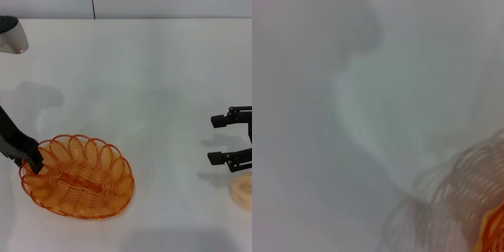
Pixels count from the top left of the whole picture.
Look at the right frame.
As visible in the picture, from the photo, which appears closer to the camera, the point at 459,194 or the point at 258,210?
the point at 258,210

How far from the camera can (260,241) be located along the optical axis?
0.588ft

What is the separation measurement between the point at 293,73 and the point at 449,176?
115mm

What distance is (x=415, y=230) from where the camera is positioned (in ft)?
0.658

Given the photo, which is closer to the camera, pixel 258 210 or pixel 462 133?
pixel 258 210

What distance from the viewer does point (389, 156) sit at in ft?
0.641

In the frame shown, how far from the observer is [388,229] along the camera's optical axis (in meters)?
0.196

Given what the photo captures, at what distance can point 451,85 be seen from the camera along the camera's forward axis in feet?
0.671

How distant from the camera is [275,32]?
178 mm

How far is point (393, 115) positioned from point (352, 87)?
0.099 ft

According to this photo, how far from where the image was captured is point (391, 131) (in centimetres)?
19.6

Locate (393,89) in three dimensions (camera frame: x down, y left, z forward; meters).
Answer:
(-0.022, -0.009, 0.195)

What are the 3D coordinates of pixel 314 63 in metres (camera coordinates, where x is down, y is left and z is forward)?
(-0.035, 0.036, 0.184)

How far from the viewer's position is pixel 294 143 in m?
0.182

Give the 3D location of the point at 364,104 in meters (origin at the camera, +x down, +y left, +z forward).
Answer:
(-0.013, 0.008, 0.191)

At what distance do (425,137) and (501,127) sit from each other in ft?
0.180

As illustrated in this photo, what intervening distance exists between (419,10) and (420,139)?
0.262ft

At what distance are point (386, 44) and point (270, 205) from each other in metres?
0.114

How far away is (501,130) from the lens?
0.214m

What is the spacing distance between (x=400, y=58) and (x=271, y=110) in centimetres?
8.1
